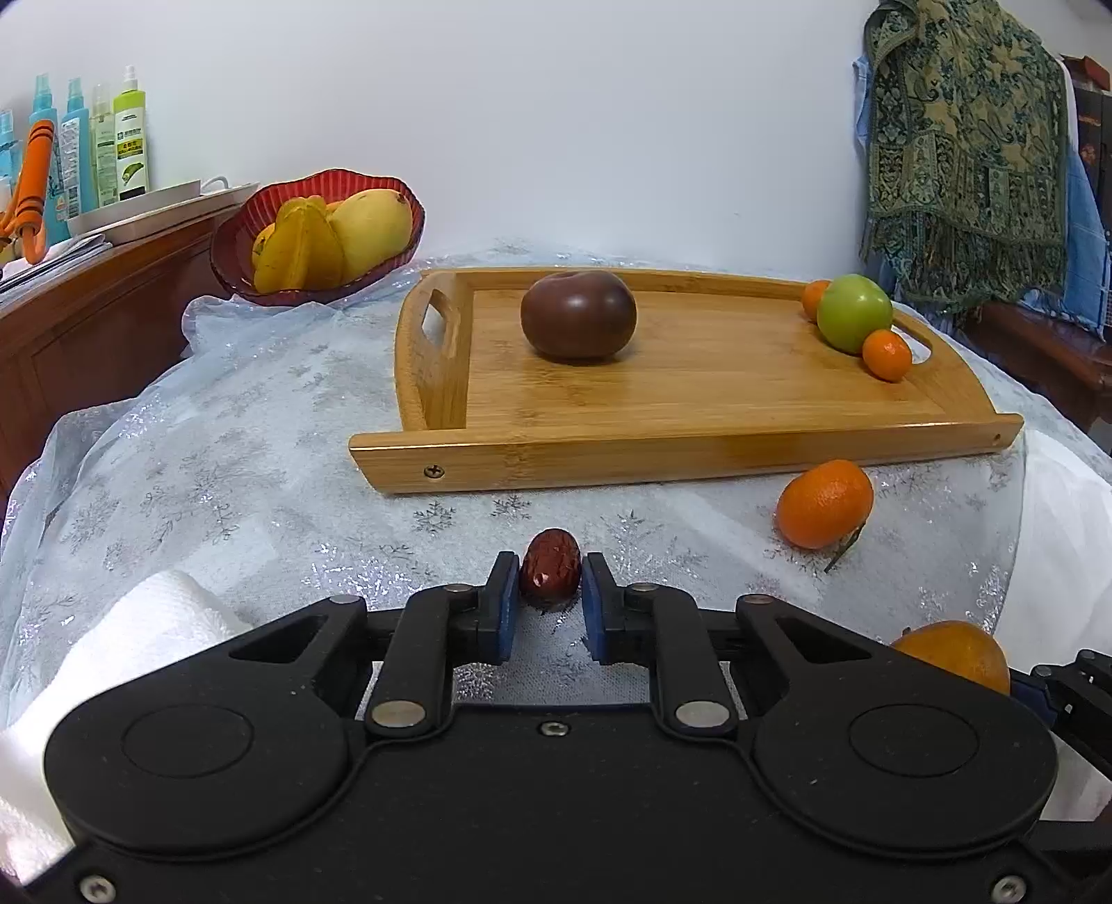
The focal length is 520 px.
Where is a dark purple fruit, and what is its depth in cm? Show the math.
Location: (581, 315)
Endpoints: (521, 319), (636, 311)
Size in pixels = sqrt((636 - 521)**2 + (319 - 311)**2) = 115 px
Real size ~ 6.4 cm
Depth = focal length * real size / size in pixels = 520 * 6.4 / 115 = 28.9 cm
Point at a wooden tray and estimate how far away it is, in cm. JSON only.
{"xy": [723, 384], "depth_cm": 28.1}
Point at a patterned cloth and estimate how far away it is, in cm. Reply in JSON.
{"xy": [939, 136], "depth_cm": 51.5}
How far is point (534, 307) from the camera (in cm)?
27.8
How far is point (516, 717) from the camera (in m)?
0.06
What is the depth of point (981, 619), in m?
0.15
